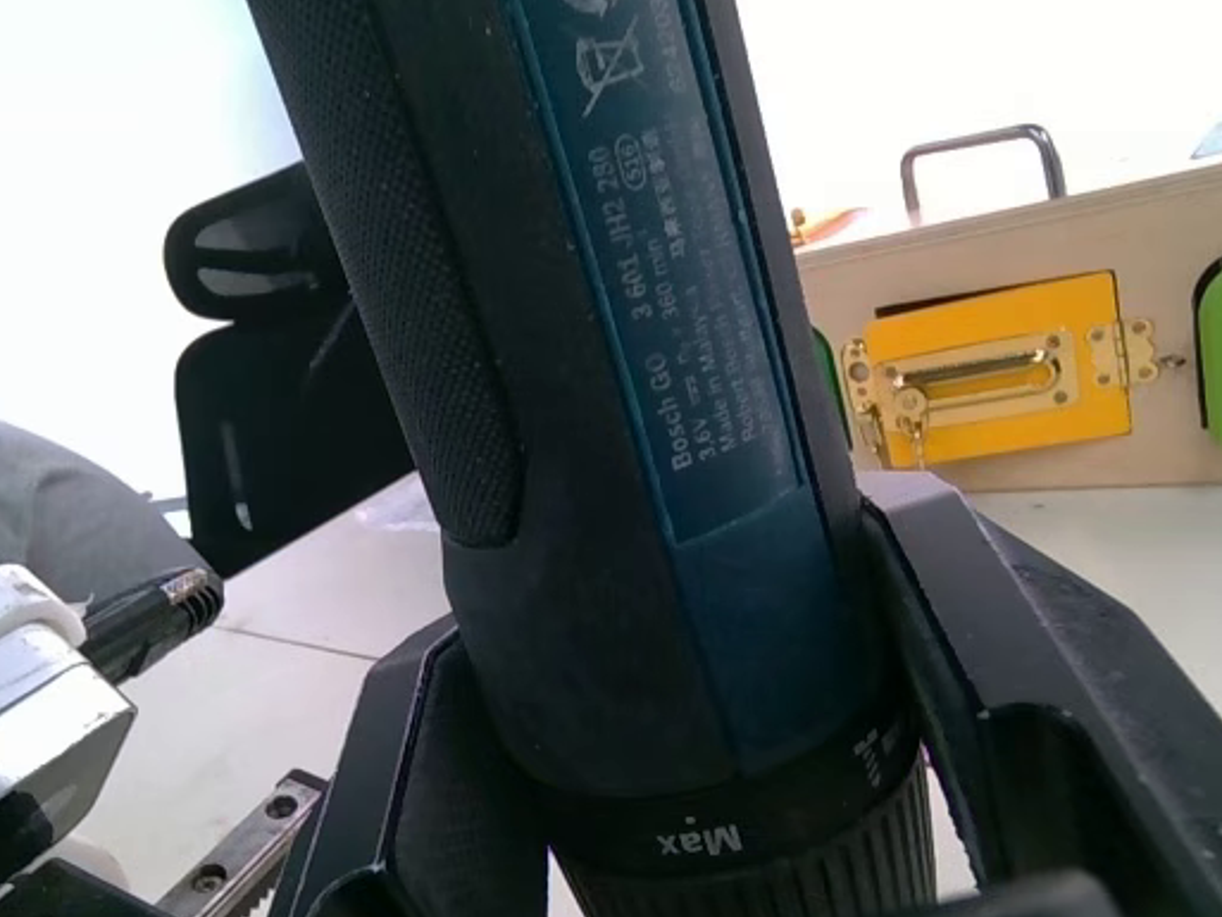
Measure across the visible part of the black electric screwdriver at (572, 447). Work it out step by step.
Actual size ≈ 3.0 cm
Edges: (430, 495), (813, 366)
Apparent size = √((813 - 430)² + (495 - 366)²) = 404 px
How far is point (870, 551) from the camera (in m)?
0.074
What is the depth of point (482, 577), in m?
0.070
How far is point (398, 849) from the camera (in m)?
0.063
